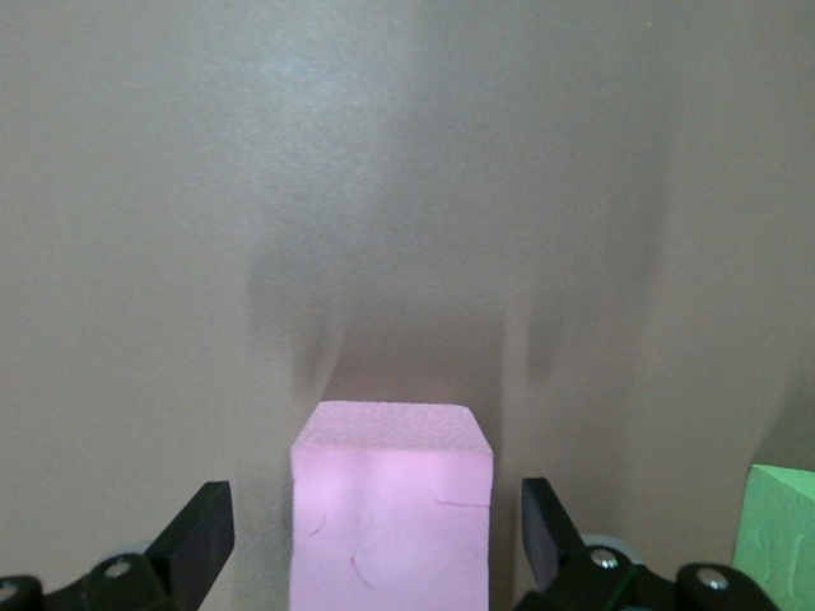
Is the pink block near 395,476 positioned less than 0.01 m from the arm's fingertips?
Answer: nope
